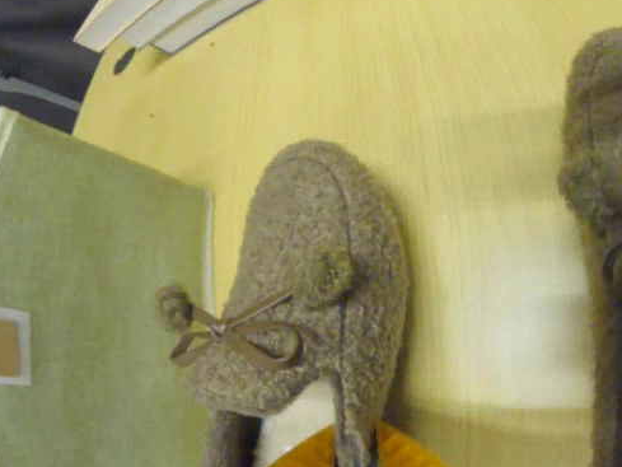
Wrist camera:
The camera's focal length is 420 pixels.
The green storage box at <84, 332> has a depth from the camera of 199 millimeters.
The distance separating the green storage box at <84, 332> and the wooden table at <440, 52> is roughly 276 millimeters.
The distance between the lens and the wooden table at <440, 52> is 225 millimeters.
From the look of it, the point at <116, 330> is 218 millimeters from the camera.
